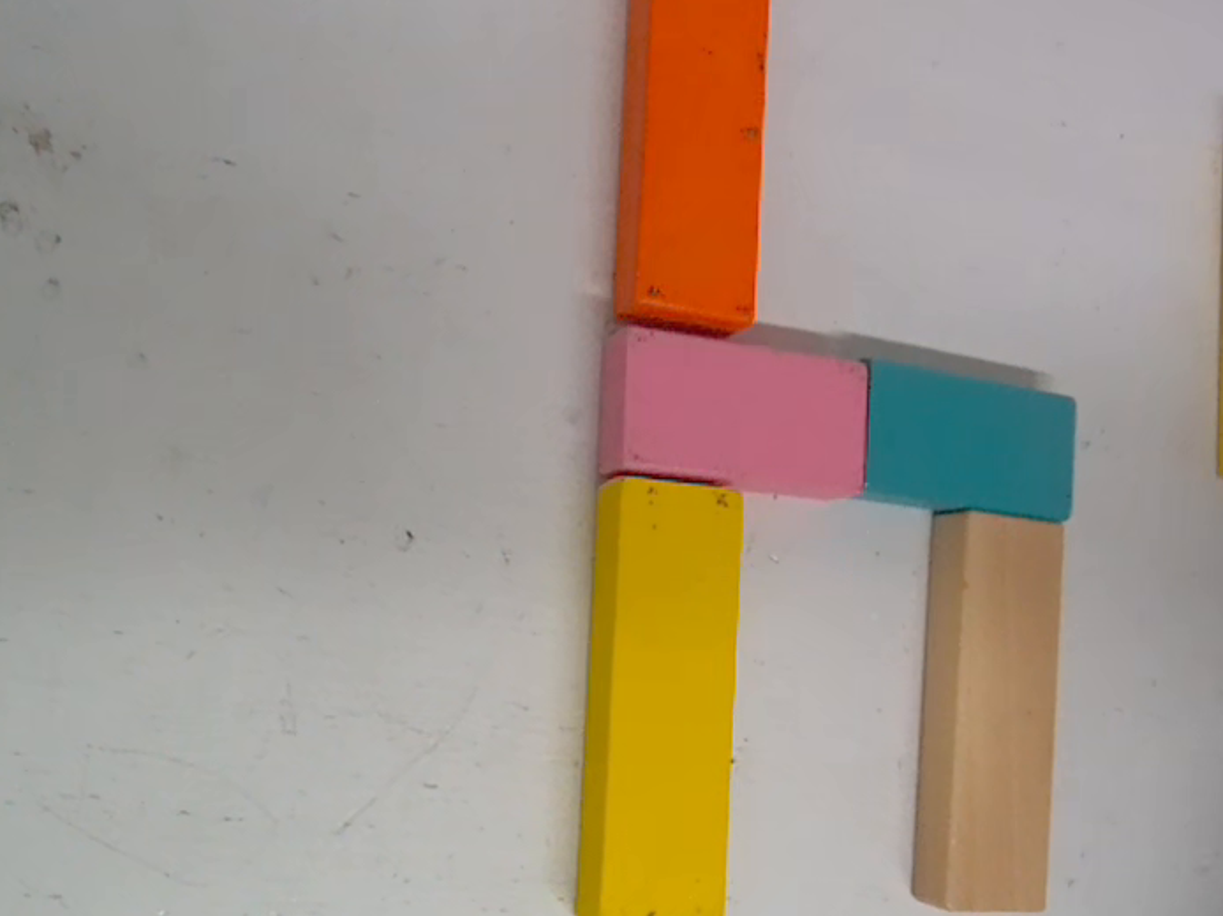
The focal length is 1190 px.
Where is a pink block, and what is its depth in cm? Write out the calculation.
Position in the image: (714, 413)
Edge pixels: (725, 486), (743, 342)
Span in the image = sqrt((743 - 725)**2 + (486 - 342)**2) = 145 px
Physical span ~ 2.9 cm
Distance = focal length * physical span / span in the image = 1190 * 2.9 / 145 = 23.8 cm
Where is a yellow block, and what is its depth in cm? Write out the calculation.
Position in the image: (668, 531)
Edge pixels: (588, 702), (732, 710)
Span in the image = sqrt((732 - 588)**2 + (710 - 702)**2) = 144 px
Physical span ~ 3.1 cm
Distance = focal length * physical span / span in the image = 1190 * 3.1 / 144 = 25.6 cm
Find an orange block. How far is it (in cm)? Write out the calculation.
Position in the image: (691, 164)
Edge pixels: (625, 101), (764, 107)
Span in the image = sqrt((764 - 625)**2 + (107 - 101)**2) = 139 px
Physical span ~ 3.1 cm
Distance = focal length * physical span / span in the image = 1190 * 3.1 / 139 = 26.5 cm
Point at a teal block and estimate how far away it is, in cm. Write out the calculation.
Position in the image: (963, 443)
Edge pixels: (963, 509), (976, 380)
Span in the image = sqrt((976 - 963)**2 + (509 - 380)**2) = 130 px
Physical span ~ 2.9 cm
Distance = focal length * physical span / span in the image = 1190 * 2.9 / 130 = 26.5 cm
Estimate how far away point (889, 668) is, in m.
0.284
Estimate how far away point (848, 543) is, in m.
0.281
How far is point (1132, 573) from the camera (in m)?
0.311
